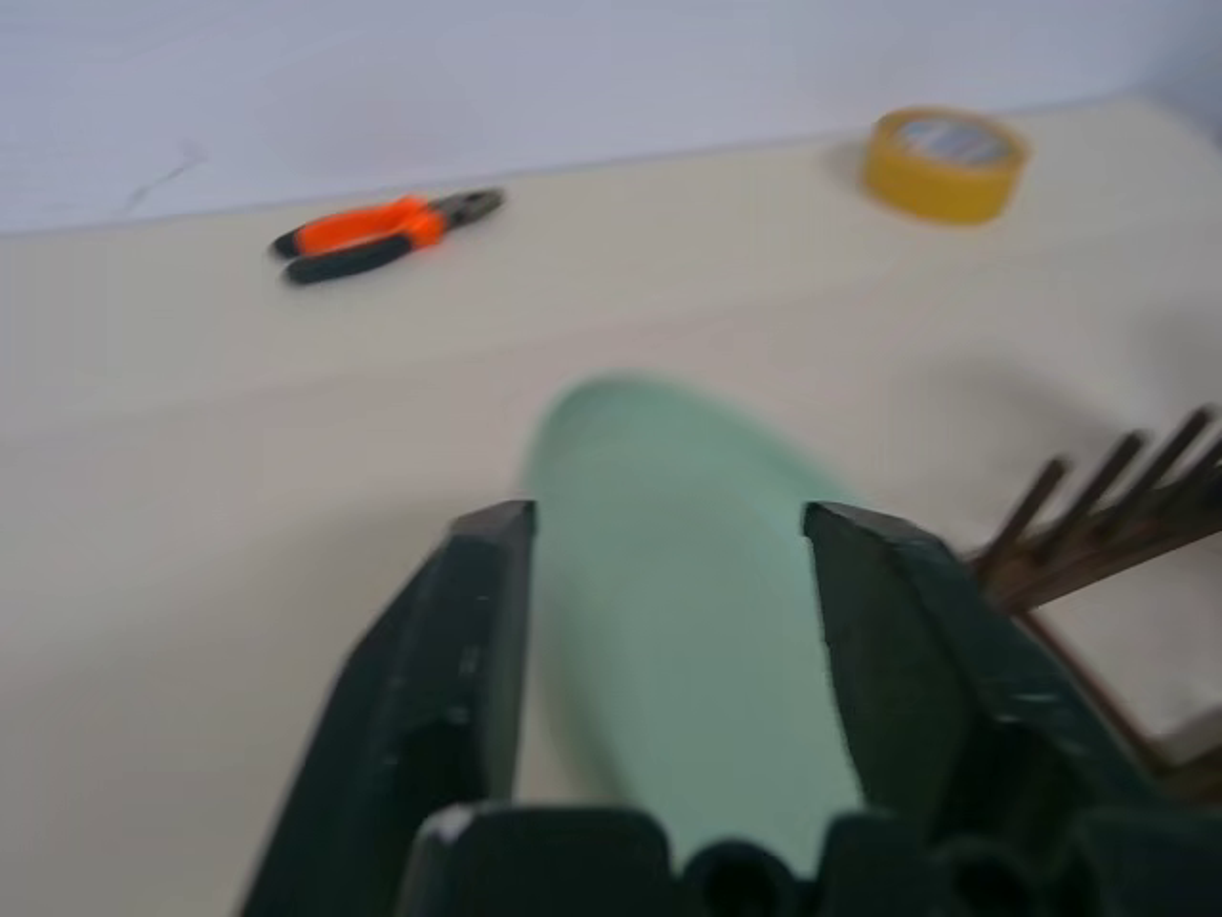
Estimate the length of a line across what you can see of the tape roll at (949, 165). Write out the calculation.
True span ≈ 10.3 cm
Opposite edges: (871, 139), (1014, 187)
Span in the image = √((1014 - 871)² + (187 - 139)²) = 151 px
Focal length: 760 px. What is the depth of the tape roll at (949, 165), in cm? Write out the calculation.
Distance = focal length · true span / span in the image = 760 · 10.3 / 151 = 51.8 cm
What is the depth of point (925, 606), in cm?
7.4
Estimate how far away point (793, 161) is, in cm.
57.4
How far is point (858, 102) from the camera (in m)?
0.596
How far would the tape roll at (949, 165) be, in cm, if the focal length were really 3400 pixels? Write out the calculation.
Distance = focal length · true span / span in the image = 3400 · 10.3 / 151 = 231.9 cm
